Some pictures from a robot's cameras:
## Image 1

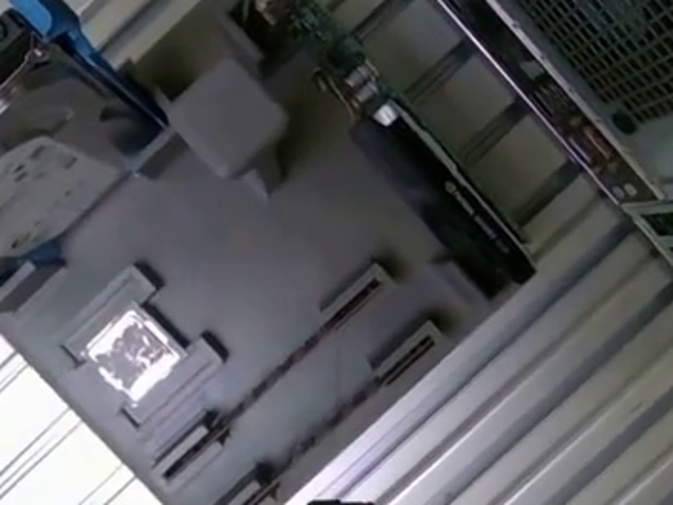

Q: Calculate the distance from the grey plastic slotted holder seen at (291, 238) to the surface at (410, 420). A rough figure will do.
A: A straight line from the grey plastic slotted holder seen at (291, 238) to the surface at (410, 420) would be 11 centimeters long.
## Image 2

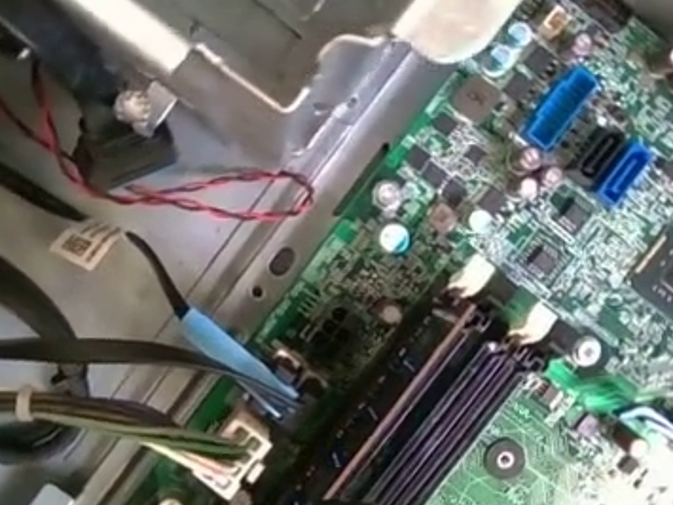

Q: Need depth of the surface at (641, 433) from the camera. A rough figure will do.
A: The estimated depth of the surface at (641, 433) from the camera is 22 centimeters.
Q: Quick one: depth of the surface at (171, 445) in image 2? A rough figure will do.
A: In camera coordinates, the surface at (171, 445) in image 2 has a depth of 16 centimeters.
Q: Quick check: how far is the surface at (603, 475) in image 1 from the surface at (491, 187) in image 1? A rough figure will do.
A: A string stretched from the surface at (603, 475) in image 1 to the surface at (491, 187) in image 1 would measure 15 centimeters.
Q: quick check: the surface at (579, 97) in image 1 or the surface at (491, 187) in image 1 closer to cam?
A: Depth-wise, of the surface at (579, 97) in image 1 and the surface at (491, 187) in image 1, the nearer is the surface at (579, 97) in image 1.
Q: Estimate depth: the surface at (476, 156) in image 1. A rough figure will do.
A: The surface at (476, 156) in image 1 is at a depth of 37 centimeters.
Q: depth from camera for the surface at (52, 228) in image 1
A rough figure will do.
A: The camera sees the surface at (52, 228) in image 1 at a depth of 33 centimeters.
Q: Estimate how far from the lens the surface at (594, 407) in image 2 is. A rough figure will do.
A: In camera coordinates, the surface at (594, 407) in image 2 has a depth of 22 centimeters.
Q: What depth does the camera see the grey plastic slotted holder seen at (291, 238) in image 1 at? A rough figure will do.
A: The grey plastic slotted holder seen at (291, 238) in image 1 appears at a camera distance of 36 centimeters.
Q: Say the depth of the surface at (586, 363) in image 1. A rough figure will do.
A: The surface at (586, 363) in image 1 appears at a camera distance of 38 centimeters.
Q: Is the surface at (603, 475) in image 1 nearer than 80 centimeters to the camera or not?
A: yes
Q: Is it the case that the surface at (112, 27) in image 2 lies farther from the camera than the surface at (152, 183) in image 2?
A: no
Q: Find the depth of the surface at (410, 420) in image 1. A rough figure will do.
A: Relative to the camera, the surface at (410, 420) in image 1 sits at a depth of 37 centimeters.
